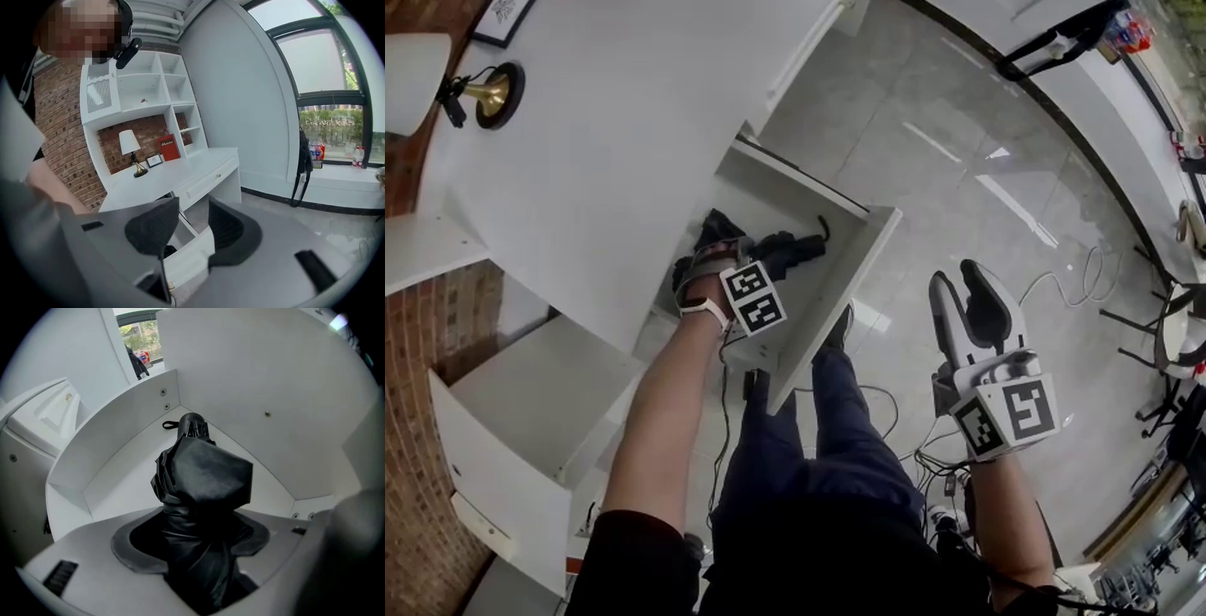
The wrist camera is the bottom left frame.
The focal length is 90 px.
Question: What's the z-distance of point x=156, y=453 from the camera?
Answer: 0.132 metres.

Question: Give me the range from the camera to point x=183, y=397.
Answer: 0.150 metres.

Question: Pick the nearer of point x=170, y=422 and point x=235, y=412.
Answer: Point x=235, y=412.

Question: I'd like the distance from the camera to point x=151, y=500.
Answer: 0.109 metres.

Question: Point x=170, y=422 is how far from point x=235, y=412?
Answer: 0.104 metres.

